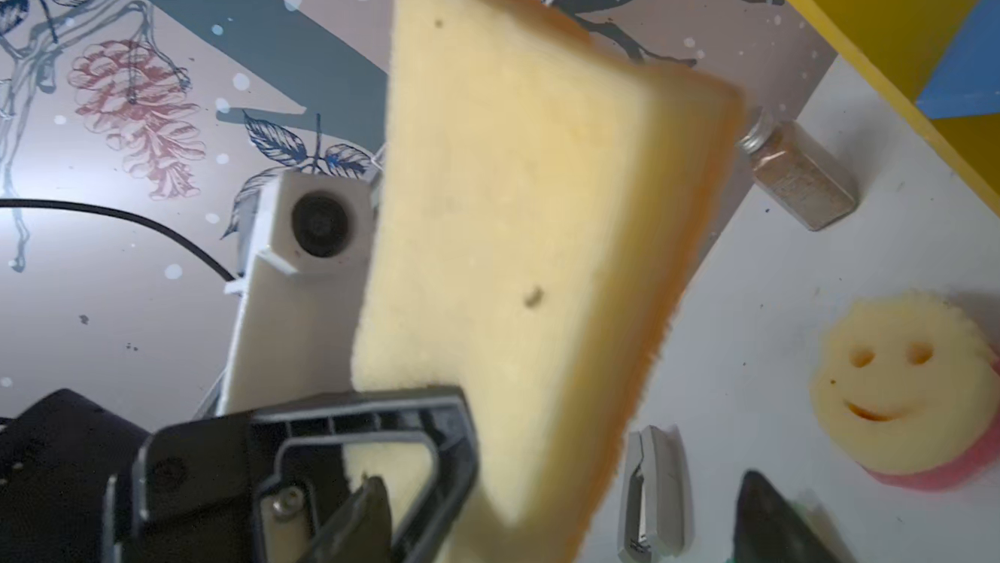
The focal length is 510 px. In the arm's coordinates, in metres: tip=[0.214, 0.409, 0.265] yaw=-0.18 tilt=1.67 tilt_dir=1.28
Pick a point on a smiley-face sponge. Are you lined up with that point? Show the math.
Smiley-face sponge: at (913, 388)
Spot straight below the gripper: (557, 496)
Error right in the image ≈ 0.057 m
Error up in the image ≈ 0.160 m
Image right, in the arm's axes = (cos(yaw), sin(yaw)) = (cos(-0.18), sin(-0.18)) = (0.984, -0.179)
Image up, in the arm's axes = (-sin(yaw), cos(yaw)) = (0.179, 0.984)
Move = error right · image right + error up · image up = 0.057 · (0.984, -0.179) + 0.160 · (0.179, 0.984) = (0.085, 0.147) m
New position = tip + move = (0.214, 0.409) + (0.085, 0.147) = (0.299, 0.556) m
Distance to move = √(0.085² + 0.147²) = 0.170 m
Lined up (within 0.02 m)? 0.170 ≥ 0.02, so no
